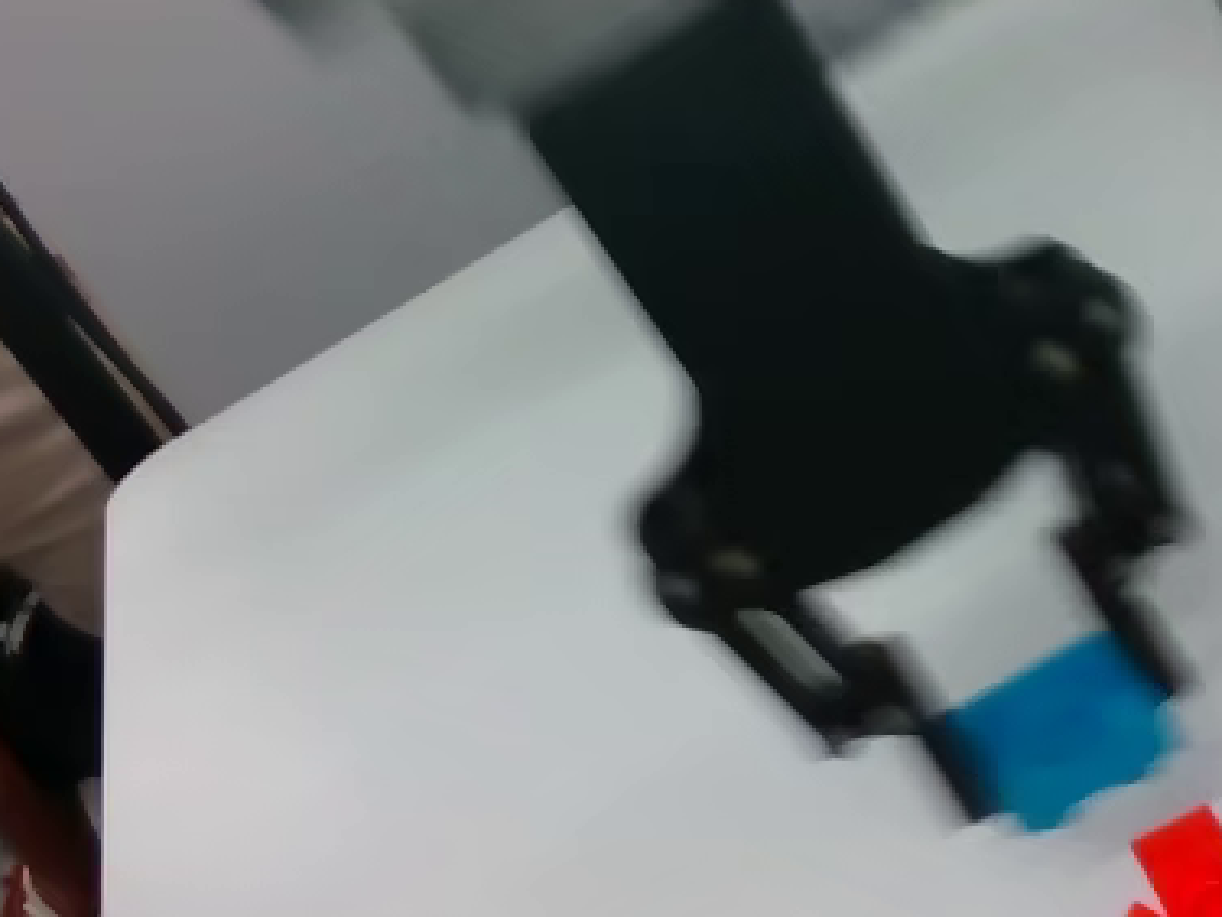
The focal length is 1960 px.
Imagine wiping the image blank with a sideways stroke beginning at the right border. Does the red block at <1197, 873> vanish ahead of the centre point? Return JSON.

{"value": "yes"}

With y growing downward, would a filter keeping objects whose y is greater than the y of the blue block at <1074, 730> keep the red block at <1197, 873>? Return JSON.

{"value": "yes"}

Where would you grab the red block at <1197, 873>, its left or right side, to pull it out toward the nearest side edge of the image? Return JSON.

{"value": "right"}

